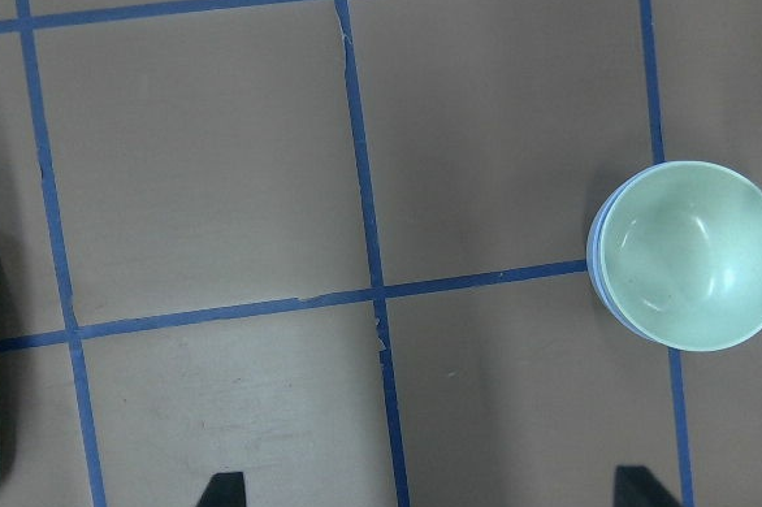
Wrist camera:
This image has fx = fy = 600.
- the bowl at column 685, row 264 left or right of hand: right
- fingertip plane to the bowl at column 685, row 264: 32.7 cm
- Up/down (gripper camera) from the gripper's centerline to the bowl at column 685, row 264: up
